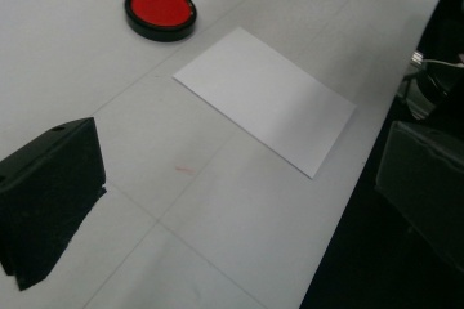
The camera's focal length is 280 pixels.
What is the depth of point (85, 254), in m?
0.169
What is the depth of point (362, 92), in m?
0.292
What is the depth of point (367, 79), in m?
0.304
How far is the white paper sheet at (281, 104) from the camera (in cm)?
26.2
